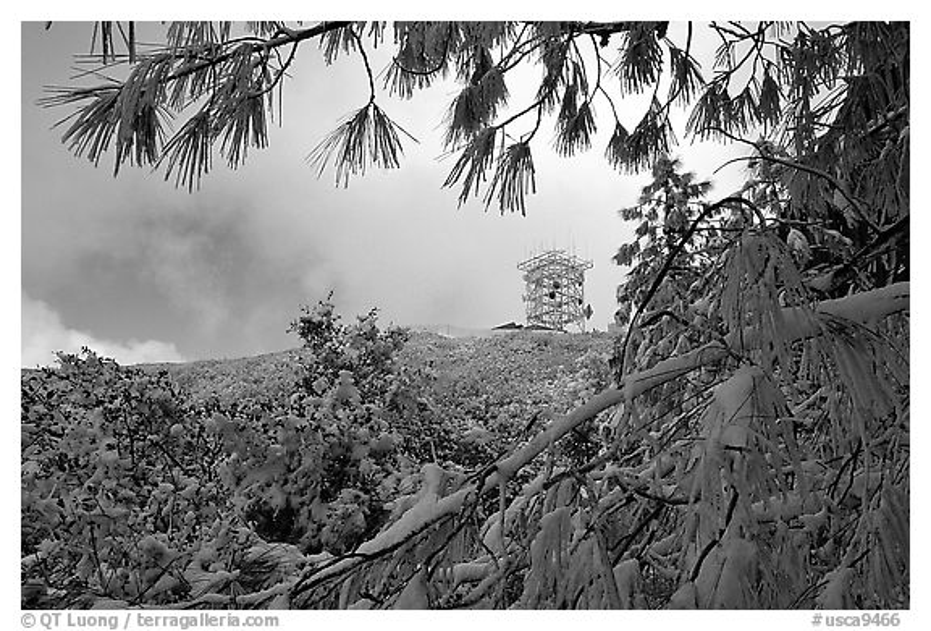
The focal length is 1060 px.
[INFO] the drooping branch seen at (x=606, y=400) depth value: 392 cm
